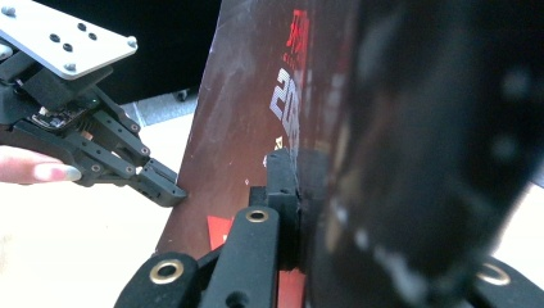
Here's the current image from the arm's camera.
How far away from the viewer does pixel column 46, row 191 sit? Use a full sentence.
The camera sees pixel column 46, row 191 at a depth of 34.8 centimeters.
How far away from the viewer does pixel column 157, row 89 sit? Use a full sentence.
The camera sees pixel column 157, row 89 at a depth of 142.7 centimeters.
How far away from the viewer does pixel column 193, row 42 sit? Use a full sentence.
The camera sees pixel column 193, row 42 at a depth of 136.1 centimeters.
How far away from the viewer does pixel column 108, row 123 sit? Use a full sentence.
The camera sees pixel column 108, row 123 at a depth of 21.2 centimeters.
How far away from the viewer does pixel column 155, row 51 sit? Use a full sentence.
The camera sees pixel column 155, row 51 at a depth of 129.8 centimeters.
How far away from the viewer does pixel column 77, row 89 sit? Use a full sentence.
The camera sees pixel column 77, row 89 at a depth of 16.7 centimeters.
